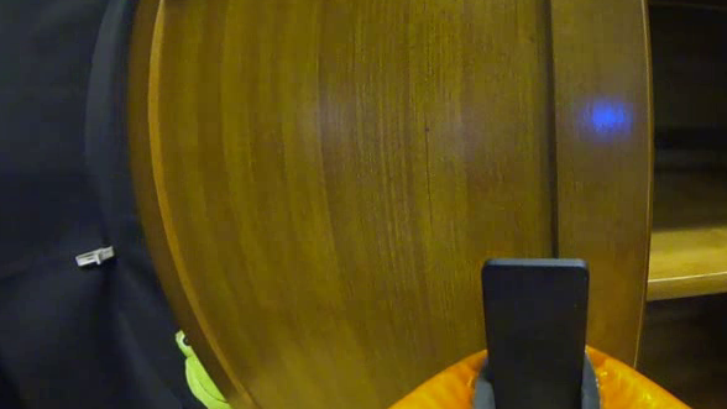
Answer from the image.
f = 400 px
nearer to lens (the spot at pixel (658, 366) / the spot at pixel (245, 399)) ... The spot at pixel (245, 399).
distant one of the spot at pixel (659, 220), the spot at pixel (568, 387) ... The spot at pixel (659, 220).
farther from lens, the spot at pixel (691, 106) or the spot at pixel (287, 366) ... The spot at pixel (691, 106).
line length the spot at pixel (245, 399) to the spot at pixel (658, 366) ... 48 centimetres.
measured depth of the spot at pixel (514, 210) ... 14 centimetres.
